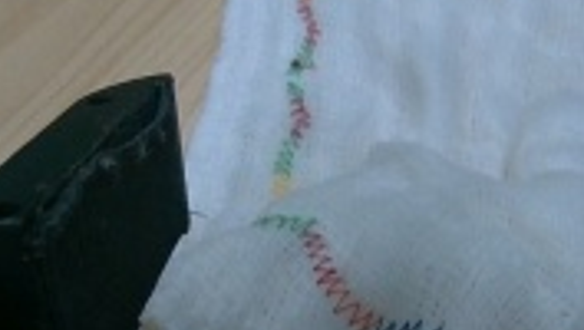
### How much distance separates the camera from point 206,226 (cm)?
around 17.6 cm

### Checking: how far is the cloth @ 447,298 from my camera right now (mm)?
around 127 mm

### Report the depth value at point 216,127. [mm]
around 190 mm

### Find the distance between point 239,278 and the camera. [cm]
around 13.1 cm

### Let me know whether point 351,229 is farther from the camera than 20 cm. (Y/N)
N

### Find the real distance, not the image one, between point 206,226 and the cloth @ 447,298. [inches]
around 2.7 in

